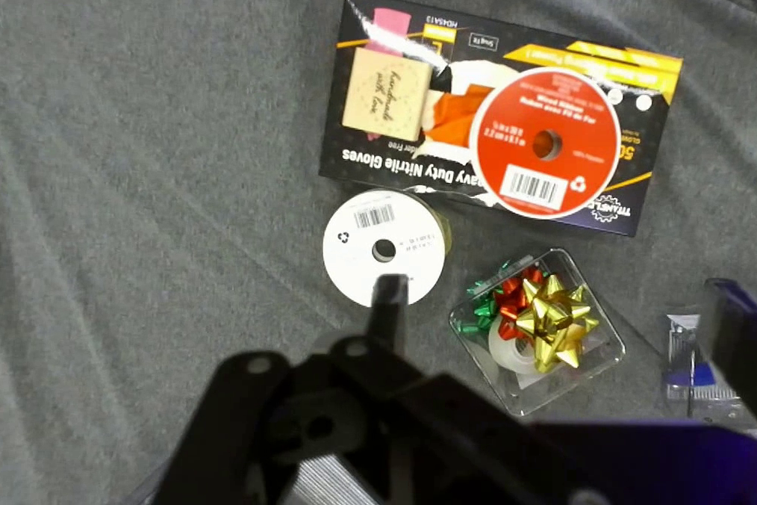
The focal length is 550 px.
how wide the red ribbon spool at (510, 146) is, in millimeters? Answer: 98 millimeters
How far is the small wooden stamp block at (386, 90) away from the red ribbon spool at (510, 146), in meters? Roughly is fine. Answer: 0.09 meters
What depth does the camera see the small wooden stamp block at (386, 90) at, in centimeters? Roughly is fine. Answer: 37 centimeters
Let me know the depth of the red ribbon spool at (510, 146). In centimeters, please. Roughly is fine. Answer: 37 centimeters
